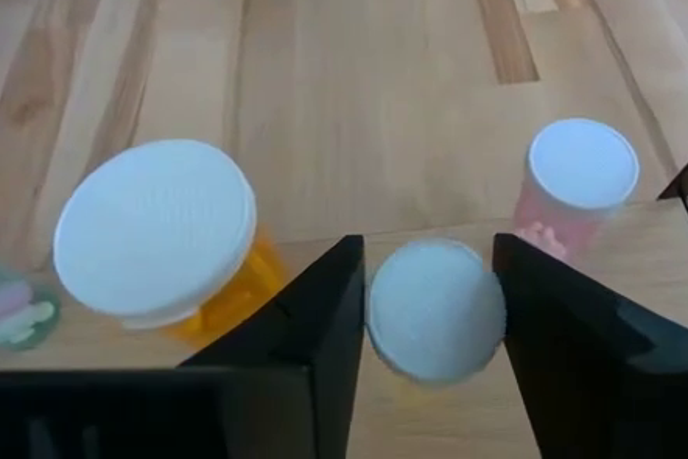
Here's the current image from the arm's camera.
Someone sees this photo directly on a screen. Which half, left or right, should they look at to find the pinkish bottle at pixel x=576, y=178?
right
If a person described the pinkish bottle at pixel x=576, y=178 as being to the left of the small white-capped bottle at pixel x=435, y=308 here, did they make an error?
yes
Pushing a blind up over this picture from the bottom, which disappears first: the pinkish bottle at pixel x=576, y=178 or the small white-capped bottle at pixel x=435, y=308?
the small white-capped bottle
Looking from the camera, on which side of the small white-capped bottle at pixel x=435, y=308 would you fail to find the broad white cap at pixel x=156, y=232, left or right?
right
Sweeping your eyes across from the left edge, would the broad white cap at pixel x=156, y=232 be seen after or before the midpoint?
before
